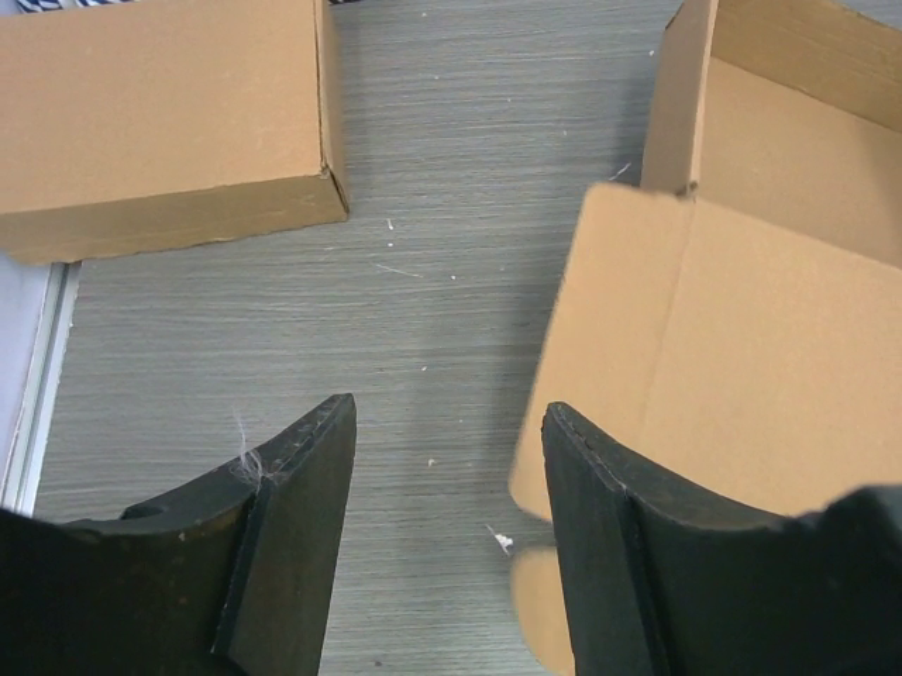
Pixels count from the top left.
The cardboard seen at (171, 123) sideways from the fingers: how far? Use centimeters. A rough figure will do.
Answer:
About 20 centimeters to the left, I think.
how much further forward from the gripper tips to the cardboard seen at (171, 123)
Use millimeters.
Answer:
I'd say 285 millimeters.
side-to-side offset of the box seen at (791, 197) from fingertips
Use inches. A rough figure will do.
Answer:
Approximately 9 inches to the right.
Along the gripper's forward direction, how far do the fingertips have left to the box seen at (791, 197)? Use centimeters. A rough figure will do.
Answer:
24 centimeters or so.
